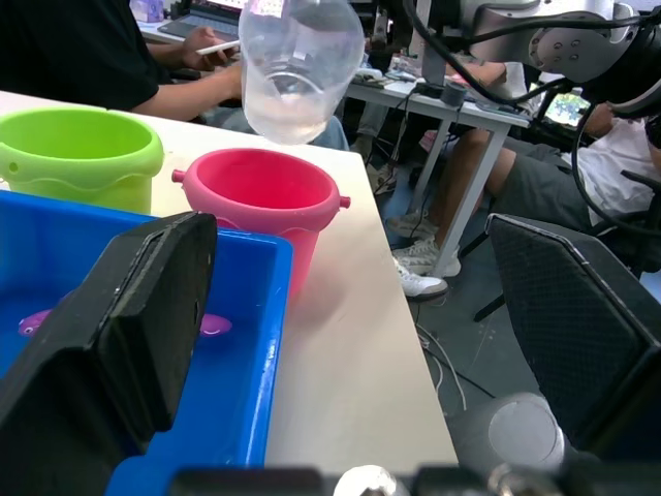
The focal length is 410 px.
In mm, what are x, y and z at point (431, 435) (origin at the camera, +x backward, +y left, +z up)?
(-253, -64, -119)

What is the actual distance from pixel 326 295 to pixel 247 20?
0.230m

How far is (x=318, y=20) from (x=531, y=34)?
0.161 m

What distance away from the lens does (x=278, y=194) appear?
35.5 cm

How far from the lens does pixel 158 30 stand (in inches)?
41.39

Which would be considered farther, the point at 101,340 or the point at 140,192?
the point at 140,192

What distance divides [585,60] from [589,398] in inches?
13.53

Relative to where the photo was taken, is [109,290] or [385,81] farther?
[385,81]

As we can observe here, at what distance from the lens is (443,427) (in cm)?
26.0

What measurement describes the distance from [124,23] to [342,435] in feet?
2.874

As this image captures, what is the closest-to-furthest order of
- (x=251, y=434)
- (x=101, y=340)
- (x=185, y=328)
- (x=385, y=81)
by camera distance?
(x=101, y=340) < (x=185, y=328) < (x=251, y=434) < (x=385, y=81)

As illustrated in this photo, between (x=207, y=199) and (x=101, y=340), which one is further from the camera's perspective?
(x=207, y=199)

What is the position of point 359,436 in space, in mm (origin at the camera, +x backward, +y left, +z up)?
(-242, -18, -114)

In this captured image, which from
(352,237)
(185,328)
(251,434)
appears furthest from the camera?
(352,237)

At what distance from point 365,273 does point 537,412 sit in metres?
0.185

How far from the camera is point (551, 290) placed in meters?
0.071

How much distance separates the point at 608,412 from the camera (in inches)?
2.43

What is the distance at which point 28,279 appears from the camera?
259 mm

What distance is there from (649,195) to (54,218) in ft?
4.592

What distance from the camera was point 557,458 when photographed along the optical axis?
0.953ft

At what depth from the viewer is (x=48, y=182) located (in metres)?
0.256

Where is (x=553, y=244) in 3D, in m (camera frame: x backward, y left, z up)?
(-0.075, -0.042, 0.000)

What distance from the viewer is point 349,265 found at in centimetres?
39.1
